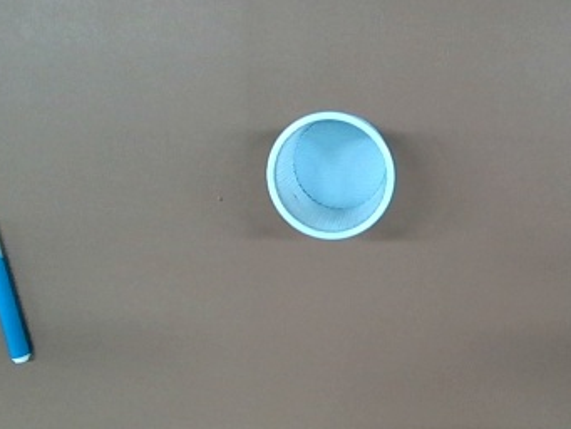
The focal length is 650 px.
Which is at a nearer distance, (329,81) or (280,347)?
(329,81)

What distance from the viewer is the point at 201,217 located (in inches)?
22.97

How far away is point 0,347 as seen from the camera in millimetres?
636

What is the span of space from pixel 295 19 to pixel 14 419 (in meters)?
0.46

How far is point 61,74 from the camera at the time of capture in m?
0.58

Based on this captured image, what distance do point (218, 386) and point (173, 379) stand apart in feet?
0.14

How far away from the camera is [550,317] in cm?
55.1

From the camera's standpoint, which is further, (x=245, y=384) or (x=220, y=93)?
(x=245, y=384)

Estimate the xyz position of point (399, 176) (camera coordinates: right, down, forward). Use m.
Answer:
(0.098, -0.032, 0.550)

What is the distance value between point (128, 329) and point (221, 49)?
26.4 cm

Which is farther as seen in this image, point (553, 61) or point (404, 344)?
point (404, 344)

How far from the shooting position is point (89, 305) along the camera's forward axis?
0.61 m

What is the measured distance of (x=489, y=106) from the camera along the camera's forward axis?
0.53 m

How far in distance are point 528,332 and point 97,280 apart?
0.39 meters

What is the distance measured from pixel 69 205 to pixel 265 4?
0.795 ft

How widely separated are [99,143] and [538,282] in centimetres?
39.8

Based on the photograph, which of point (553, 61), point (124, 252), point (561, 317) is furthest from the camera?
point (124, 252)

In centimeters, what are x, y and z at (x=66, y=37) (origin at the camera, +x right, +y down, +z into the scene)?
(-17.6, -14.3, 57.3)

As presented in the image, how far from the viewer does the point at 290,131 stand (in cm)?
46.8

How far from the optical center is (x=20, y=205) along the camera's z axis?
0.61m

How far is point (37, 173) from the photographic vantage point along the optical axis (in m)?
0.60

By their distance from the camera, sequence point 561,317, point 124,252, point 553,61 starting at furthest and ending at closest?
point 124,252
point 561,317
point 553,61

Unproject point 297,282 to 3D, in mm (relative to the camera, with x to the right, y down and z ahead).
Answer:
(11, 61, 581)
